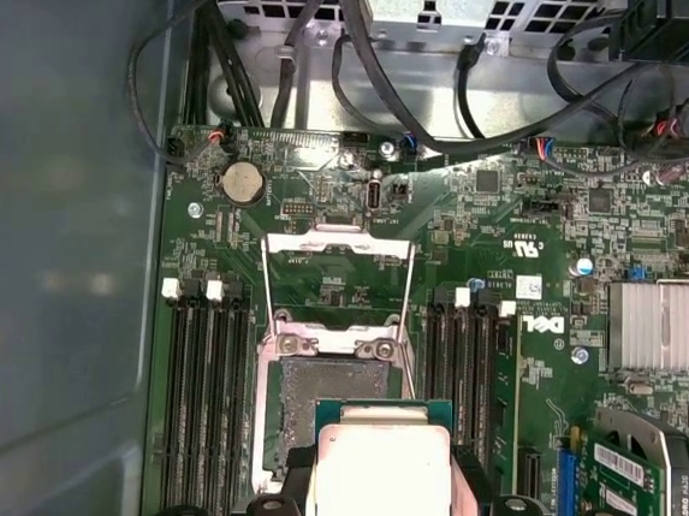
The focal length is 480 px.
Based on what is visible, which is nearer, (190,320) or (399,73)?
(190,320)

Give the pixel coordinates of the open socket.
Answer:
(336,395)

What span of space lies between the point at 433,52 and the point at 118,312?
0.682ft

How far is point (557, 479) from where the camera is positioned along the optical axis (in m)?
0.225

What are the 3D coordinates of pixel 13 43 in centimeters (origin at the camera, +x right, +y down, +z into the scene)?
(-9.5, -6.1, 14.0)

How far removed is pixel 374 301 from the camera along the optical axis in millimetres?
236

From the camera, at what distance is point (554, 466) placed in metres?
0.226

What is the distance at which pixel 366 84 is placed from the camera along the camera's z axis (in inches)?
10.32

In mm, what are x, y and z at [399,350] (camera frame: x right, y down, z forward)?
(27, 45, 230)

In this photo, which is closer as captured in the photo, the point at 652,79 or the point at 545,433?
the point at 545,433

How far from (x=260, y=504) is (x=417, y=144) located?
0.614 ft

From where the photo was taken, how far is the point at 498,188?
0.792ft

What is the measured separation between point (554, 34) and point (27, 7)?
0.785ft

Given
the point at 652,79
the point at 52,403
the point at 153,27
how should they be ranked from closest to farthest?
1. the point at 52,403
2. the point at 153,27
3. the point at 652,79

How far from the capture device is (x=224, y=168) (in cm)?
24.3

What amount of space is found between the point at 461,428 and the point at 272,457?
9.2cm

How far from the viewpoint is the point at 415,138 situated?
0.724 ft

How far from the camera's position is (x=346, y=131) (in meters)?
0.241

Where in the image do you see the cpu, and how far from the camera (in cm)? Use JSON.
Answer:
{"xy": [382, 486], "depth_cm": 14.6}
